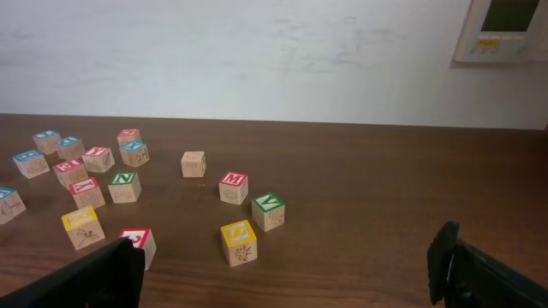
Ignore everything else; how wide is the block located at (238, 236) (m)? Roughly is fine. 0.03 m
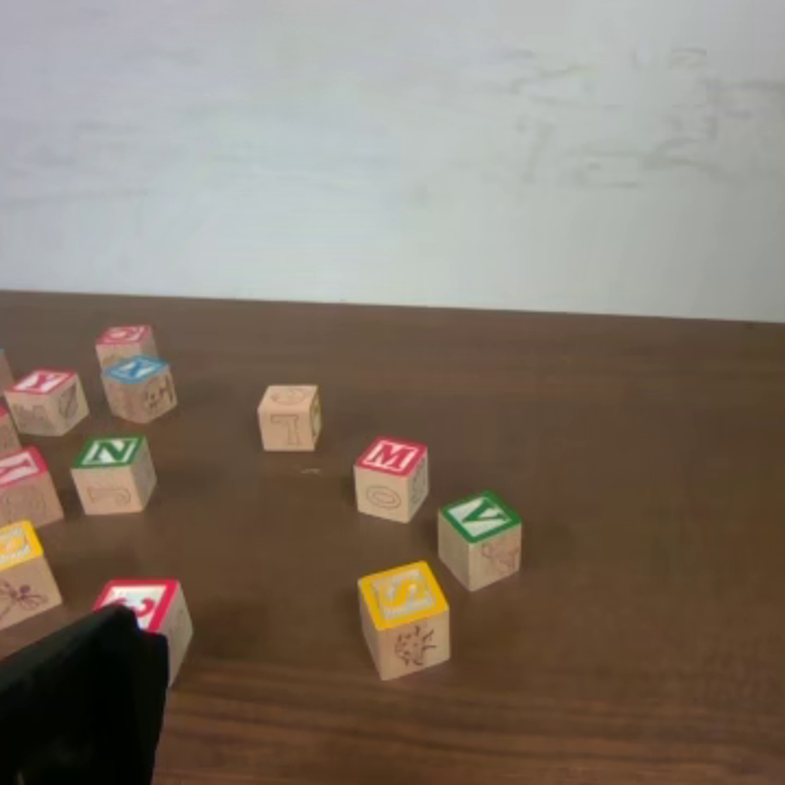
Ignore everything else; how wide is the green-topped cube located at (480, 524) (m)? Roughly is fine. 0.04 m
